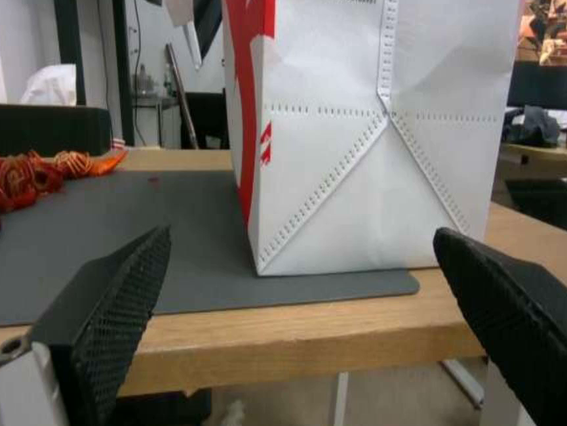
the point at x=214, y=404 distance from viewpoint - 48 inches.
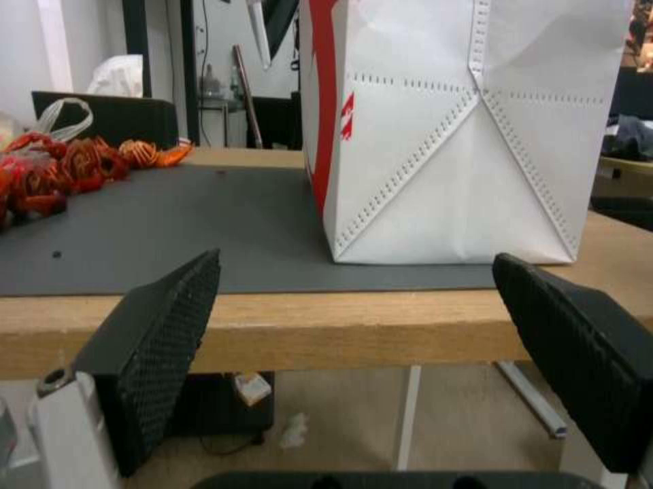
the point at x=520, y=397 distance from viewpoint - 58 inches.
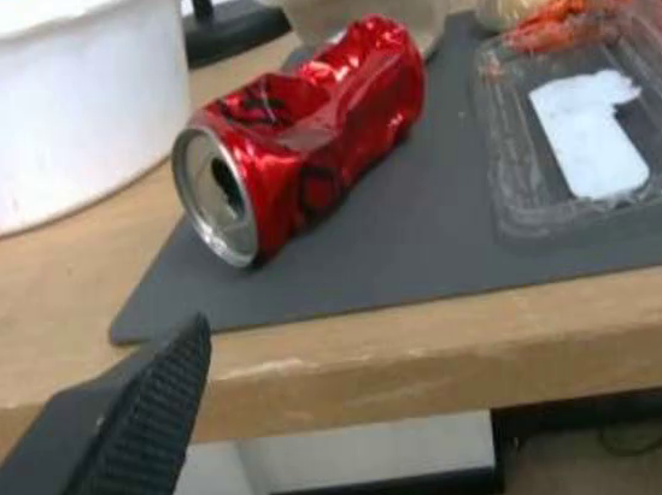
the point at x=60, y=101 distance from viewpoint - 15 inches.
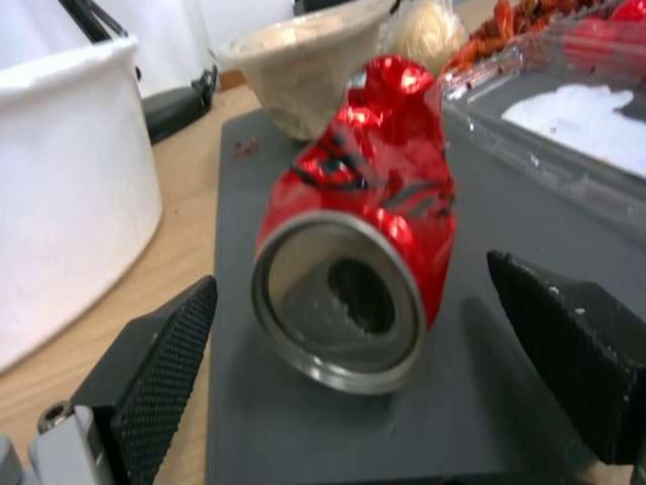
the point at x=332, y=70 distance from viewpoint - 9 inches.
